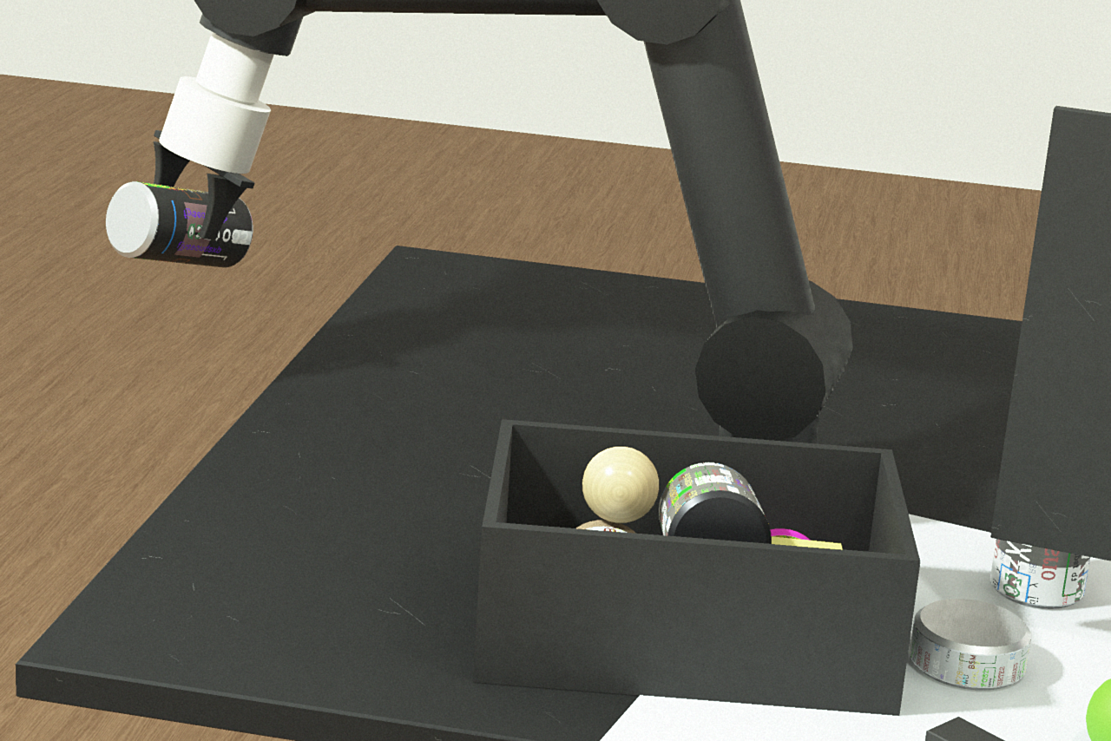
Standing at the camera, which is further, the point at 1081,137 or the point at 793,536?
the point at 793,536

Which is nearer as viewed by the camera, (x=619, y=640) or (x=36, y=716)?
(x=619, y=640)

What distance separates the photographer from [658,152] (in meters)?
6.115

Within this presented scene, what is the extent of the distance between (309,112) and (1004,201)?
195.6cm

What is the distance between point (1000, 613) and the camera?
1633mm

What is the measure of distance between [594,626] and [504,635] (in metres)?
0.063

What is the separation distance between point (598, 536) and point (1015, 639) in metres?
0.324

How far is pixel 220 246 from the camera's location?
196.3 cm

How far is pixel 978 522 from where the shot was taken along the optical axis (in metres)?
1.875

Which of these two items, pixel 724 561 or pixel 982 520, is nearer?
pixel 724 561

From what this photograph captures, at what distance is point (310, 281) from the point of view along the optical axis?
15.965 feet

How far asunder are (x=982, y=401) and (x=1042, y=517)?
0.535 metres

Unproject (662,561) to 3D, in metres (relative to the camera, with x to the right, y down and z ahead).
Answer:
(0.073, 0.131, 1.515)

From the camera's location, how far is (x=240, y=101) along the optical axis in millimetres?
1914

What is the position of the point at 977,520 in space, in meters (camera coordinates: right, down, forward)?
(0.359, 0.127, 1.880)

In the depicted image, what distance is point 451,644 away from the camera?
1606mm

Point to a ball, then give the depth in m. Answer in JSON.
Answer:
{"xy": [621, 484], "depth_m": 1.611}

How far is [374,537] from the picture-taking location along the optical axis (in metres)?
1.768
